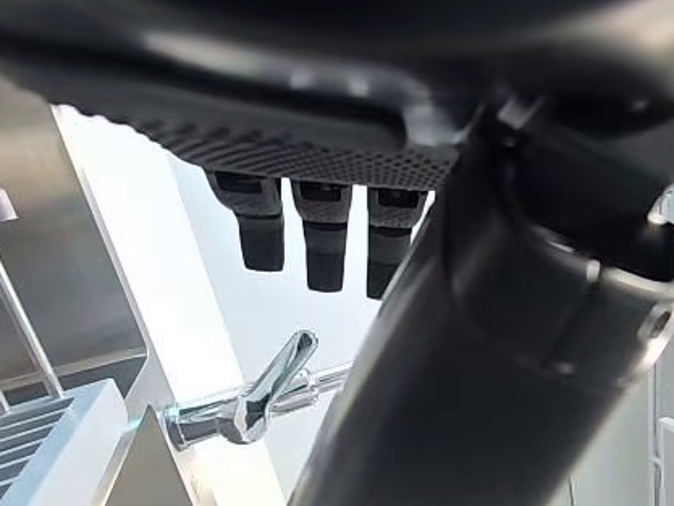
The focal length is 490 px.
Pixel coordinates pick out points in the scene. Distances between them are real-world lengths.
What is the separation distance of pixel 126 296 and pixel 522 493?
1.561ft

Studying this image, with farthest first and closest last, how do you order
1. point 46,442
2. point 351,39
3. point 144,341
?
point 144,341 > point 46,442 > point 351,39

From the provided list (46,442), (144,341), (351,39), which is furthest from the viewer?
(144,341)

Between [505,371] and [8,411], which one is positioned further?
[8,411]

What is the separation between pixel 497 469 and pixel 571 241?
0.101ft

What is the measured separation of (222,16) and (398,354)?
0.134 ft

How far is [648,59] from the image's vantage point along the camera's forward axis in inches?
1.83

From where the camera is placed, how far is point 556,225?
2.30 inches

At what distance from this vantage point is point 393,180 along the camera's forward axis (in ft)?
0.28

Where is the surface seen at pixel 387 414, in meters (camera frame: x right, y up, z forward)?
(0.006, -0.021, 0.063)

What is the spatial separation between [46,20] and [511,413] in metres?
0.06

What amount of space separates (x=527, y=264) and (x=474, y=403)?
0.02m

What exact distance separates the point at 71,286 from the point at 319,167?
1.449 ft

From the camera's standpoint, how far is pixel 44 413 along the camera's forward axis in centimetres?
31.7

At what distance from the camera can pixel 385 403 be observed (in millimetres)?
62

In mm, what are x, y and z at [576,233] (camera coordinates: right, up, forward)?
(30, 3, 58)

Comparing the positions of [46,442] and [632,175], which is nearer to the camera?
[632,175]

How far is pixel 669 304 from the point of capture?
4.9 centimetres

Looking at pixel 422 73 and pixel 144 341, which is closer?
pixel 422 73

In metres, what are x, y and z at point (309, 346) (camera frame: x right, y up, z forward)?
(-0.024, -0.082, 0.428)

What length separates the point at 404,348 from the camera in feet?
0.20

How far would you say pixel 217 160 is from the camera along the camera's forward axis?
0.09m

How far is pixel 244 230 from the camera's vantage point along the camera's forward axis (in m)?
0.15
